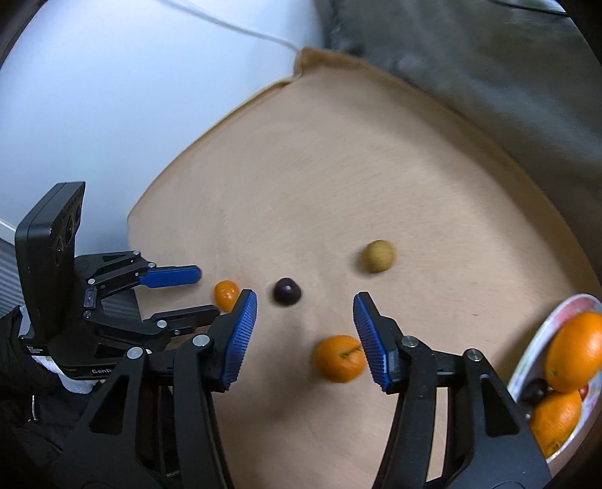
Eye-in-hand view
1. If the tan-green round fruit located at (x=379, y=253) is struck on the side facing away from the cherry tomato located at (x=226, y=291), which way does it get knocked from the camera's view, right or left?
left
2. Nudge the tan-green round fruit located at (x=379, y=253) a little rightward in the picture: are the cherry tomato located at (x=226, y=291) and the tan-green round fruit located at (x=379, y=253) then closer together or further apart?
further apart
